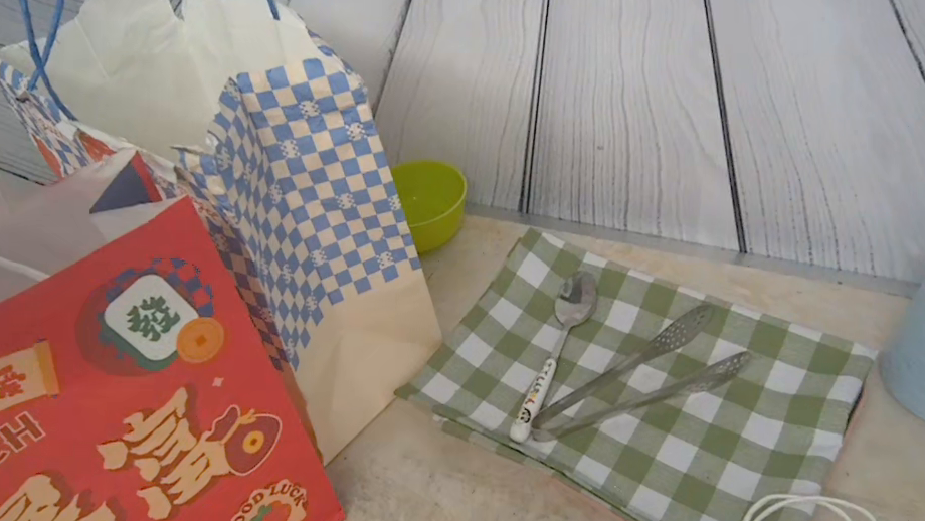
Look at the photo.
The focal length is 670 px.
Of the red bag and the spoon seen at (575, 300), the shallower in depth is the red bag.
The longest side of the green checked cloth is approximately 30cm.
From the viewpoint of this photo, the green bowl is 63cm away.
